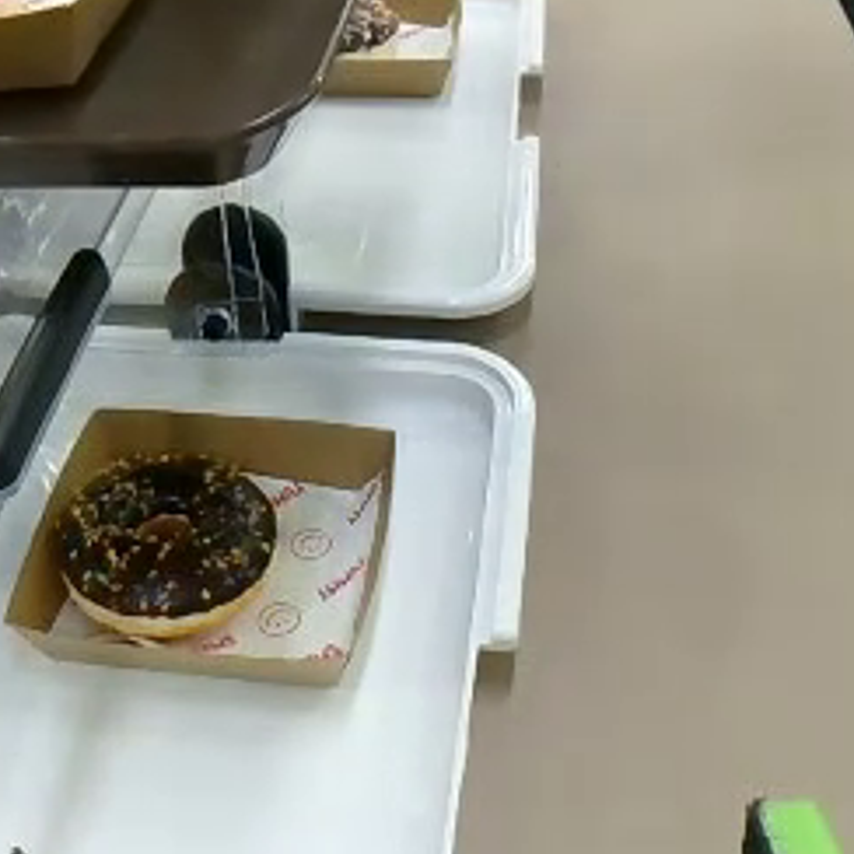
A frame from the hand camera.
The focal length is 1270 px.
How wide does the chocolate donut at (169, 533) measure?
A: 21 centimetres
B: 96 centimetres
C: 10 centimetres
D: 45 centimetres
C
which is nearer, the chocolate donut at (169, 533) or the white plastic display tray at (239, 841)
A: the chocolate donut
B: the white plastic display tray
B
